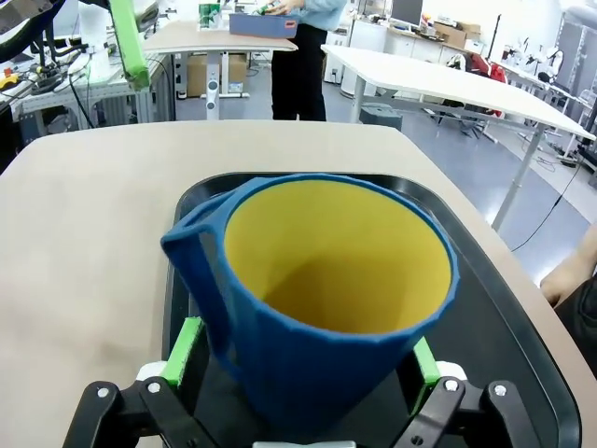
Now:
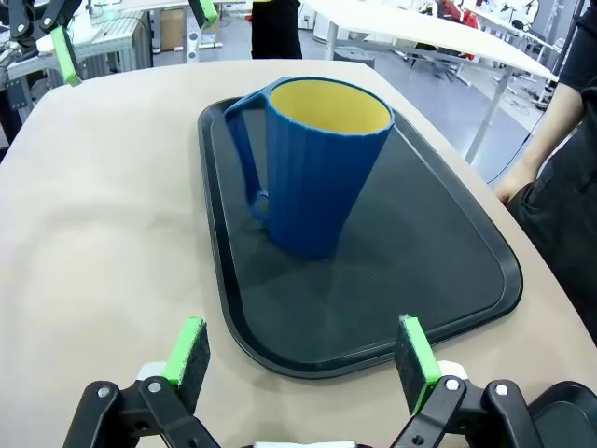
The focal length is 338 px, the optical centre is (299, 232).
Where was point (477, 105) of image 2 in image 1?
[504, 164]
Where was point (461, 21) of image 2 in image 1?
[489, 75]
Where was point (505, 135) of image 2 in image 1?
[532, 195]
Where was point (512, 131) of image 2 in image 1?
[542, 192]
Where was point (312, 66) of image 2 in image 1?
[334, 131]
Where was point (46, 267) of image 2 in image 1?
out of view
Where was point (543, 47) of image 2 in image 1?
[567, 99]
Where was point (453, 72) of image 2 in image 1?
[480, 129]
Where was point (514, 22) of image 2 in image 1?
[540, 75]
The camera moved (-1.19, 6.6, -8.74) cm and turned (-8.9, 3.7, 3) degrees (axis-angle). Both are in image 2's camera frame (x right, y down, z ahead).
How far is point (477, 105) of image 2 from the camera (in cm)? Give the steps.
Match in image 1: (504, 164)
Lens distortion: too large to triangulate
Depth ≈ 289.2 cm
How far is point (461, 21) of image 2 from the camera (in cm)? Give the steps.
Match in image 1: (489, 75)
Lens distortion: too large to triangulate
Depth ≈ 244.8 cm
